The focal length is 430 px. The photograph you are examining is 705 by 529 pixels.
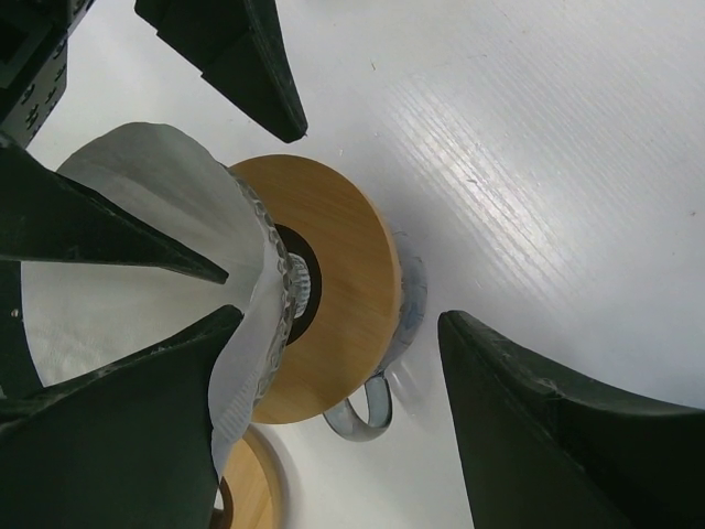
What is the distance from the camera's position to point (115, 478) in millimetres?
67

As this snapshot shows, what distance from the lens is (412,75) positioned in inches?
11.25

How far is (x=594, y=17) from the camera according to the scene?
24.9cm

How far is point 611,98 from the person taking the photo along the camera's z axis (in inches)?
9.58

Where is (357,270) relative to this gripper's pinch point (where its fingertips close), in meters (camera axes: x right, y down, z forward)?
(0.006, -0.015, 0.030)

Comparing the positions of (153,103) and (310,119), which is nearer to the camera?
(310,119)

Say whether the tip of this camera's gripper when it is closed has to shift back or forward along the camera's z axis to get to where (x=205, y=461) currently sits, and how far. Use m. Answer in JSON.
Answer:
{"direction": "back", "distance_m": 0.041}

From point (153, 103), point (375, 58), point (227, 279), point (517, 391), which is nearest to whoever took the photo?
point (517, 391)

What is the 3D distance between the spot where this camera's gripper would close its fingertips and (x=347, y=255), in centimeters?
3.8

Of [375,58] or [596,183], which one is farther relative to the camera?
[375,58]

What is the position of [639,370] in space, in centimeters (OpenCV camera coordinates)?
(15.5, 5.9, 22.9)

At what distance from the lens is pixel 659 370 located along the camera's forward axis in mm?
226

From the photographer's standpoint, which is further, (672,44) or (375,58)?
(375,58)

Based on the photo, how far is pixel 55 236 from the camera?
92 millimetres

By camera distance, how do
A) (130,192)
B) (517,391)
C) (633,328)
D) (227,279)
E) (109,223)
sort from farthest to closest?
(633,328) → (227,279) → (130,192) → (109,223) → (517,391)

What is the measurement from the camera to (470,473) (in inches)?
4.45

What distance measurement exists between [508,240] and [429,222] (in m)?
0.05

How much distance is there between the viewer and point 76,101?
0.40 metres

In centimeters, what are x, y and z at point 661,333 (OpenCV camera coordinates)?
(16.6, 3.8, 22.7)

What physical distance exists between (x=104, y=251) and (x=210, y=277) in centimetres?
4.6

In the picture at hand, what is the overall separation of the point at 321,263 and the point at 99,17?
382 mm

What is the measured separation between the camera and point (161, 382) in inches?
3.28

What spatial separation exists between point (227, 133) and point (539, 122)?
8.81 inches

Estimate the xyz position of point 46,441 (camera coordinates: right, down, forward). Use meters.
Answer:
(-0.037, 0.022, 0.052)

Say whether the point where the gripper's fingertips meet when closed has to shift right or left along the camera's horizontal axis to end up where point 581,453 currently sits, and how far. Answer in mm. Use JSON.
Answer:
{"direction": "right", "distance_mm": 35}

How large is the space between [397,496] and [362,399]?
0.206 ft

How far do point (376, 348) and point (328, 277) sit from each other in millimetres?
36
